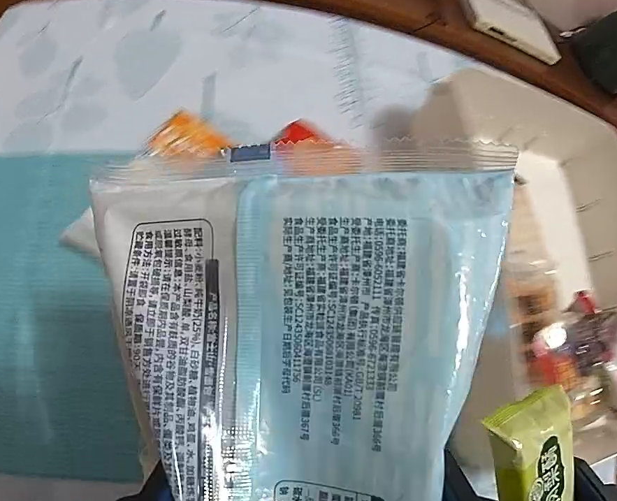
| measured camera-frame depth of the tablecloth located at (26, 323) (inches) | 9 |
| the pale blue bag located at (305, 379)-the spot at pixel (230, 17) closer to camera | pale blue bag located at (305, 379) |
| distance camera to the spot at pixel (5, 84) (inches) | 11 |
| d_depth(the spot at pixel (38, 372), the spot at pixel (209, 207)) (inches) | 5 |
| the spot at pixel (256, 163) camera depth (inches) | 4 |
